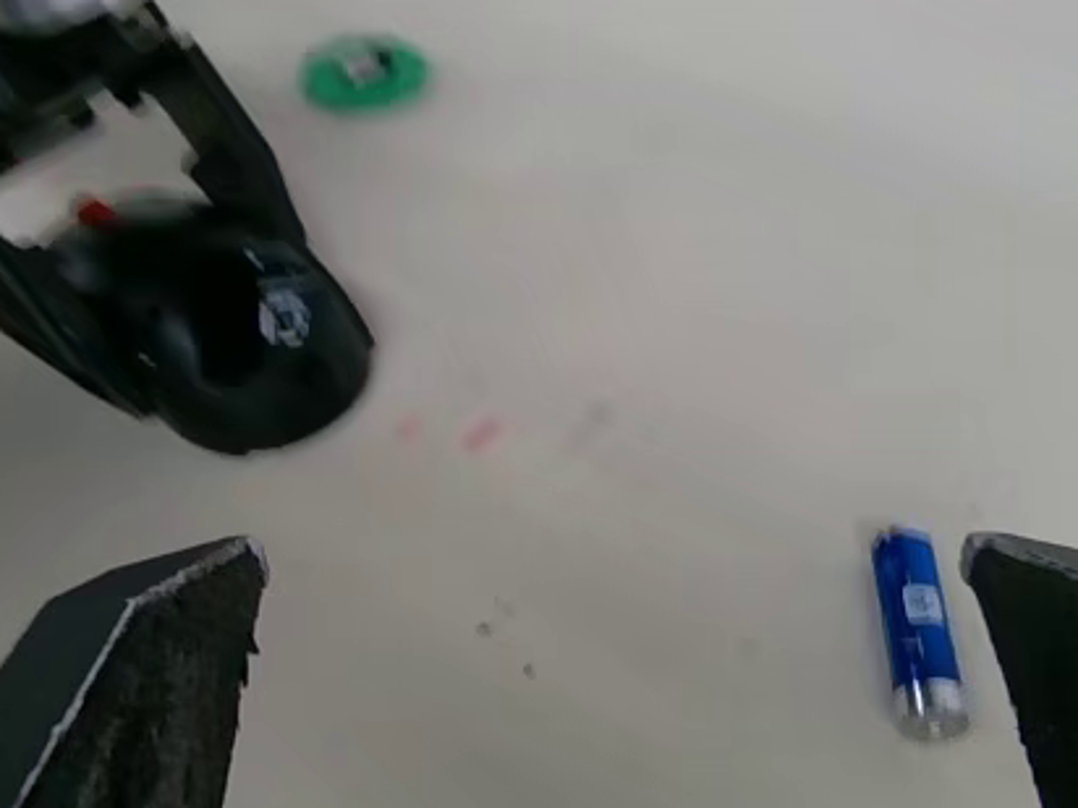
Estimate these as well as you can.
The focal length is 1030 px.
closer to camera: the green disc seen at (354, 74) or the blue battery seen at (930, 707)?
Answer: The blue battery.
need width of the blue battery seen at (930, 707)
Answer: 1.4cm.
